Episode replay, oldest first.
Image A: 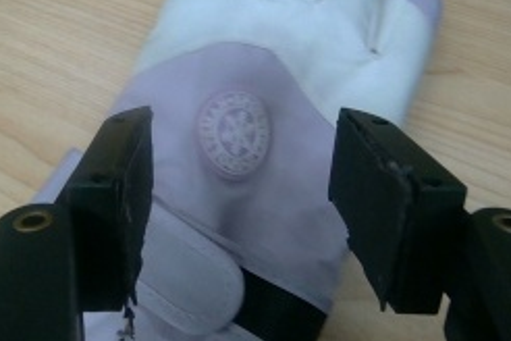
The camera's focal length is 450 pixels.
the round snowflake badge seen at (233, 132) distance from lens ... 138 millimetres
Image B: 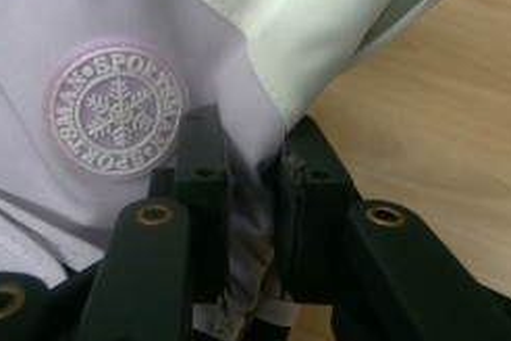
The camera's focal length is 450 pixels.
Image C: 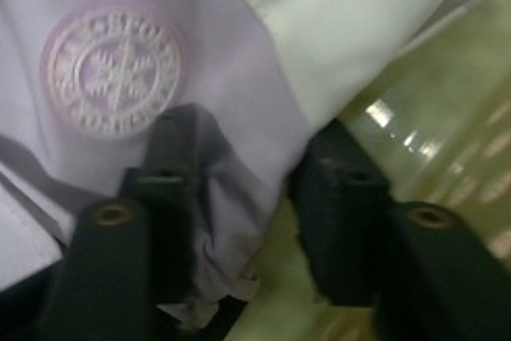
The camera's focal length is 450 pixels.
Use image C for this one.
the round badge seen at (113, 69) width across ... 25 millimetres
